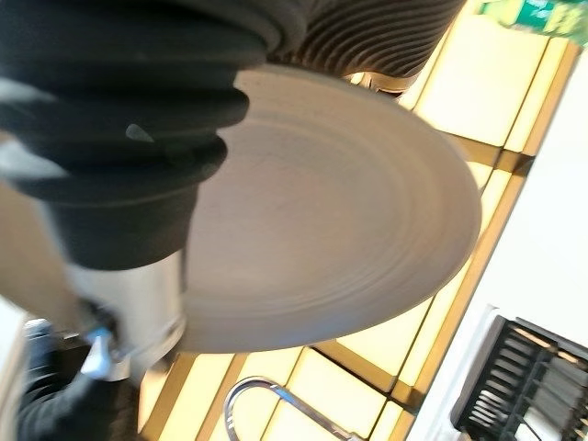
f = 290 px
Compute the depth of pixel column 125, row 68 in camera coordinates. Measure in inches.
Approx. 2.3 inches
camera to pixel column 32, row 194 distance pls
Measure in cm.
Approx. 9.2 centimeters
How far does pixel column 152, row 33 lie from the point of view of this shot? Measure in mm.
Approx. 56 millimeters
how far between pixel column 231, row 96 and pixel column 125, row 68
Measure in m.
Approx. 0.030 meters
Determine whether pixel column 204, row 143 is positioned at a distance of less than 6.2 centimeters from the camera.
Nope
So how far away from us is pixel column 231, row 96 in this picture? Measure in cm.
Approx. 8.2 centimeters
